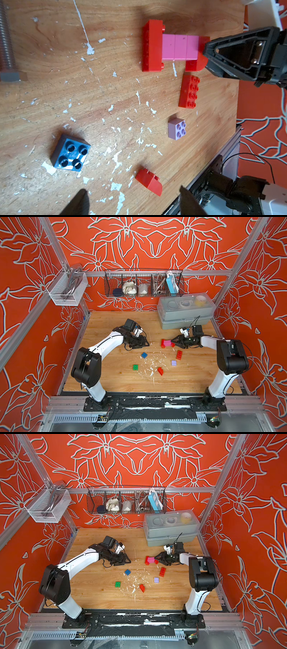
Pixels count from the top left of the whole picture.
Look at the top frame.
Project the fingertip-to-grey bolt at (2, 35) vector onto the approach axis: how long is it?
(A) 7 centimeters
(B) 3 centimeters
A
In the wrist view, how should the gripper be shifted to sit in line with the grey bolt at (2, 35)?
(A) left by 11 centimeters, down by 9 centimeters
(B) right by 11 centimeters, down by 9 centimeters
(C) right by 11 centimeters, up by 9 centimeters
(D) left by 11 centimeters, up by 9 centimeters
D
